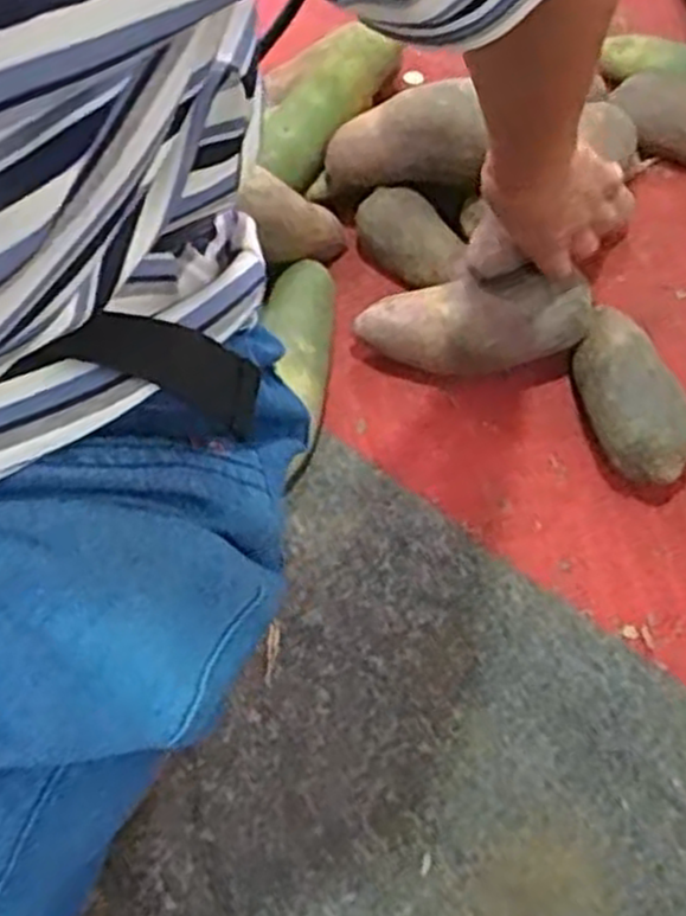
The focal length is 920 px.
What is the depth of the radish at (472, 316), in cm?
68.9
